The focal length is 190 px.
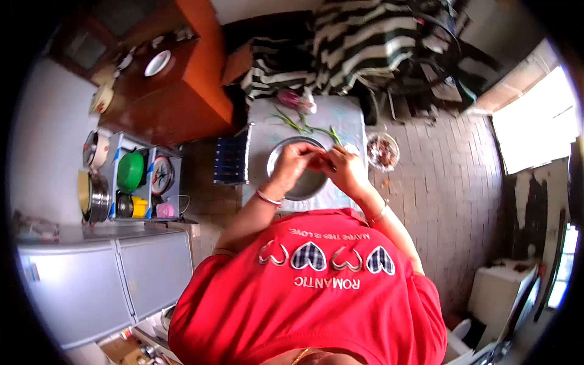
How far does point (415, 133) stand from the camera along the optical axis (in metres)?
1.343

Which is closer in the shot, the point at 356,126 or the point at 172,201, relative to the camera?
the point at 356,126

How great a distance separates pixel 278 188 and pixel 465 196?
183.4 centimetres

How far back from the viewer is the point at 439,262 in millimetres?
1222

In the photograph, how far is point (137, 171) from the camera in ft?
3.303

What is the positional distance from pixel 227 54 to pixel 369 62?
962 millimetres

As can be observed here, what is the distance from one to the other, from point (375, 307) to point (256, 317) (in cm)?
14.6

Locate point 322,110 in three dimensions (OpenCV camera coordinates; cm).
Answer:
(14.4, -43.0, 103.7)

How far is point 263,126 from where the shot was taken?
40.83 inches

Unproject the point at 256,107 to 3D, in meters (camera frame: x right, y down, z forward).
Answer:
(-0.257, -0.474, 1.084)

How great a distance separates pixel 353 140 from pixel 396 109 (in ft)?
2.383

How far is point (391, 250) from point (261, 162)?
0.856 meters

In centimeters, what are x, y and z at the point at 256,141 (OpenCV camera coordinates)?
(-22.6, -23.3, 100.6)

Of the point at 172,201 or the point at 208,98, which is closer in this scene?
the point at 208,98

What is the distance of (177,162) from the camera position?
4.720 ft

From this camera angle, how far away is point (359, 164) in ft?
1.148

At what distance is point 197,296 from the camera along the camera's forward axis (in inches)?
7.51

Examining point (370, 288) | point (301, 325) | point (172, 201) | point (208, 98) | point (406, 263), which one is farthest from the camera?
point (172, 201)

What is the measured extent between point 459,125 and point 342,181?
1.875m

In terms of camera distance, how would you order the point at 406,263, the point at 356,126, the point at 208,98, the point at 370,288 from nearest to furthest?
1. the point at 370,288
2. the point at 406,263
3. the point at 208,98
4. the point at 356,126

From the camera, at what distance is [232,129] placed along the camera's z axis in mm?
1151

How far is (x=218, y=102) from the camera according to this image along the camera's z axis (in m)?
0.980

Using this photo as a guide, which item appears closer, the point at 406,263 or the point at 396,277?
the point at 396,277
